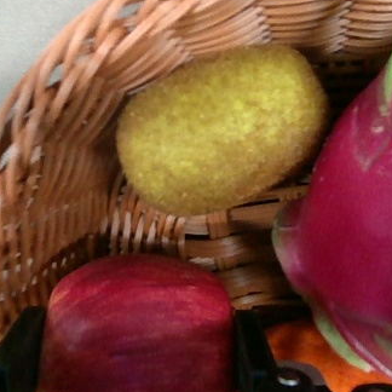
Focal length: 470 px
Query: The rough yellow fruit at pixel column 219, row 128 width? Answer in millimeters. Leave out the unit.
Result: 46
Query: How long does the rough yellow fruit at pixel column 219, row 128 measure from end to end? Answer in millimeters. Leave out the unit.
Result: 65
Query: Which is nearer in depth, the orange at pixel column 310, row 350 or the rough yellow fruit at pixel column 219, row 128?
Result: rough yellow fruit
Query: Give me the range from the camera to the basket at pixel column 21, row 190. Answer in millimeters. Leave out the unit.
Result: 147
